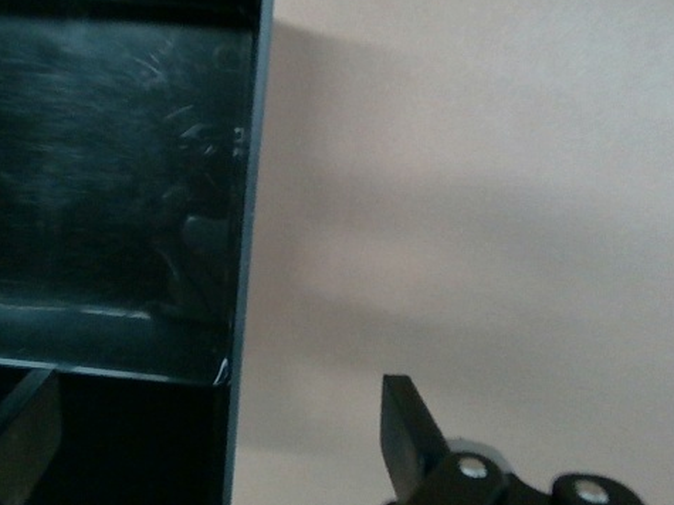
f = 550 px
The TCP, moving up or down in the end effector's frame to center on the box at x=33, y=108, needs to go 8.7 cm up.
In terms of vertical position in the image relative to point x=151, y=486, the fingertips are further up.
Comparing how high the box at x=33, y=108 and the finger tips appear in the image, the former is higher.
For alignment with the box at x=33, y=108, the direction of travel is left.
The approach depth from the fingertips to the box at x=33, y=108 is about 15.3 cm.
